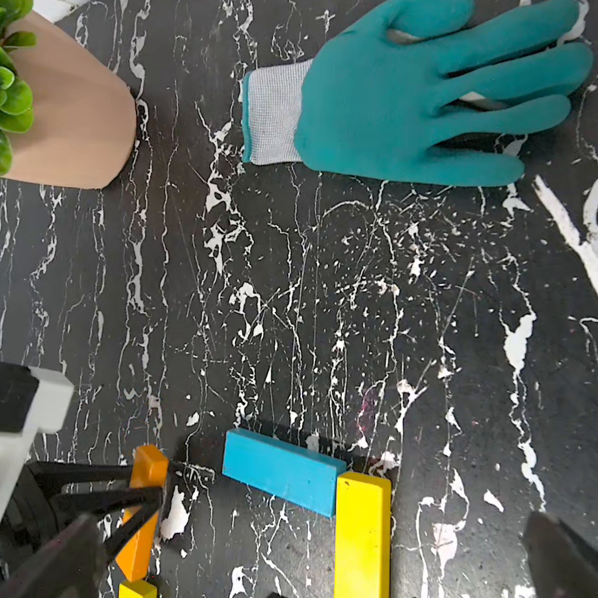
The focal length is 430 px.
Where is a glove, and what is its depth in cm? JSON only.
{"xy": [359, 110], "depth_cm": 26.8}
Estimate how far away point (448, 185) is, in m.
0.259
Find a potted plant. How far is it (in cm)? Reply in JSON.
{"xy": [33, 115], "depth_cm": 31.9}
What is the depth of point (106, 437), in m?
0.409
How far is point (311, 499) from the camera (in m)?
0.272
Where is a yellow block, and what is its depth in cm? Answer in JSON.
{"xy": [364, 493], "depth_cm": 25.4}
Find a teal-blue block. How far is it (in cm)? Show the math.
Location: (278, 467)
Edges: (273, 495), (290, 444)
Apparent span = √((290 - 273)² + (495 - 444)²) = 54 px
Actual span ≈ 3.4 cm
Distance from the camera = focal length × actual span / apparent span = 430 × 3.4 / 54 = 27.1 cm
